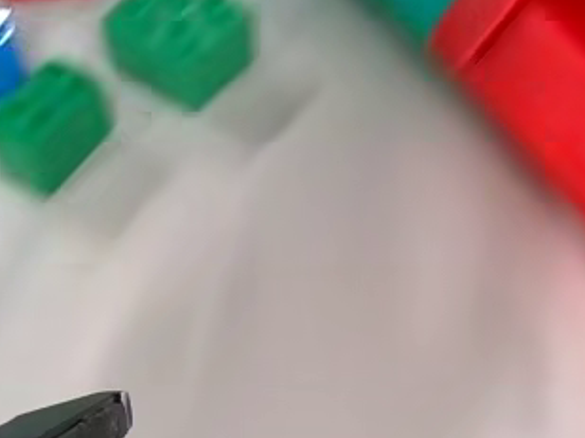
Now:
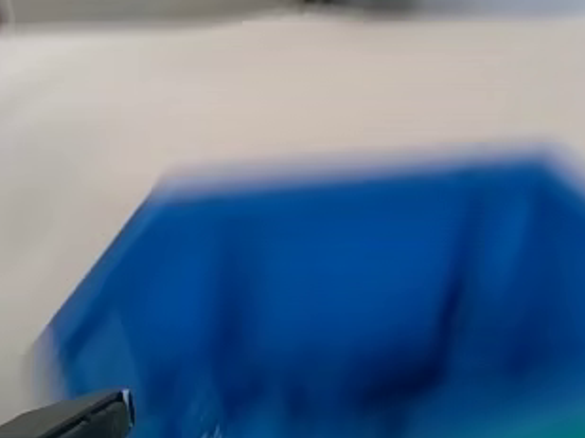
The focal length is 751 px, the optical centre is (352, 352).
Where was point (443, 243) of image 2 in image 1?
out of view
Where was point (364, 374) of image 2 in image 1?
out of view
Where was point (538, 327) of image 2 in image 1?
out of view
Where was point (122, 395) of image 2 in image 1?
on the gripper
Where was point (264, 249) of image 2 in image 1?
out of view
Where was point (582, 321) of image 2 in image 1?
out of view
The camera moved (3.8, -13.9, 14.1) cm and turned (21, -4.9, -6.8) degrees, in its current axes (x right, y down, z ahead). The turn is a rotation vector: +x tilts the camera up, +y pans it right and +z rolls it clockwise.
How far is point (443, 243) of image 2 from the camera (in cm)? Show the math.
In image 1: out of view, so can't triangulate
Estimated depth ≈ 25.5 cm
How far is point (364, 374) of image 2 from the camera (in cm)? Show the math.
In image 1: out of view, so can't triangulate
Estimated depth ≈ 27.1 cm
